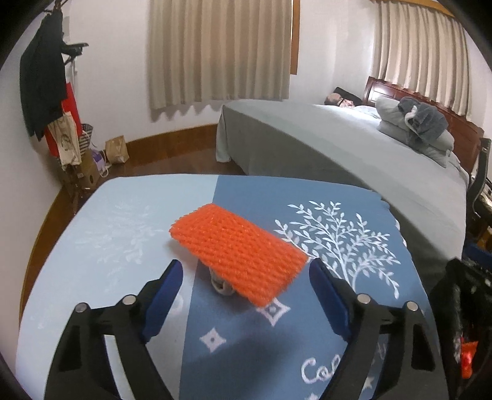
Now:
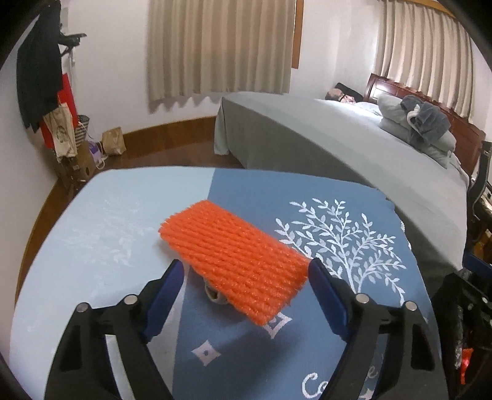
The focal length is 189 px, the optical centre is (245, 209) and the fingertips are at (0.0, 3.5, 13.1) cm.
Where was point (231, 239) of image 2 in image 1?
[233, 235]
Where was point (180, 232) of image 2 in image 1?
[188, 230]
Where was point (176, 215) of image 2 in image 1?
[185, 217]
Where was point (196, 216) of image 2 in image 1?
[203, 217]
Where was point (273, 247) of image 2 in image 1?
[271, 241]
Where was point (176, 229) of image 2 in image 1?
[185, 228]
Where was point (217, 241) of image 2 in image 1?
[222, 237]
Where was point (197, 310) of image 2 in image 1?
[204, 300]
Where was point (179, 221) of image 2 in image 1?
[187, 222]
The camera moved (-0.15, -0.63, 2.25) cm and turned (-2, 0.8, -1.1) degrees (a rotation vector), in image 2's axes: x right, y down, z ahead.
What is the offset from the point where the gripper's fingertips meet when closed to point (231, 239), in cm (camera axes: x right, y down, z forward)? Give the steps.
Same point in image 1: (233, 235)
Lens distortion: small
With the camera's turn undone = (233, 235) rotated by (2, -0.8, 1.1) degrees = (230, 228)
Parallax in y = 228 − 239 = -11 px
Pixels from centre = 228 − 209 = 19 px
Depth = (focal length × move down − pixels from centre × move ahead) / parallax = (189 × (-0.63) − 19 × 2.25) / (-11) = (-119.07 − 42.75) / (-11) = -161.82 / (-11) = 14.7 cm
Right of the camera = (x − centre x) × depth / focal length = (231 − 245) × 14.7 / 189 = -1.1 cm
Down from the camera = (y − centre y) × depth / focal length = (239 − 209) × 14.7 / 189 = 2.3 cm
Offset = (right, down, depth) − fingertips = (-1.1, 2.3, 14.7) − (0.0, 3.5, 13.1) = (-1.1, -1.2, 1.6) cm
Between the fingers? no
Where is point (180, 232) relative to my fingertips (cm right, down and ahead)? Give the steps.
Same point in image 1: (188, 230)
Lens distortion: small
With the camera's turn undone = (188, 230) rotated by (2, -0.8, 1.1) degrees = (185, 222)
Parallax in y = 222 − 232 = -10 px
Pixels from centre = 222 − 209 = 13 px
Depth = (focal length × move down − pixels from centre × move ahead) / parallax = (189 × (-0.63) − 13 × 2.25) / (-10) = (-119.07 − 29.25) / (-10) = -148.32 / (-10) = 14.8 cm
Right of the camera ≈ -5.4 cm
Down from the camera ≈ 1.9 cm
Offset = (right, down, depth) − fingertips = (-5.4, 1.9, 14.8) − (0.0, 3.5, 13.1) = (-5.4, -1.6, 1.7) cm
Between the fingers? no
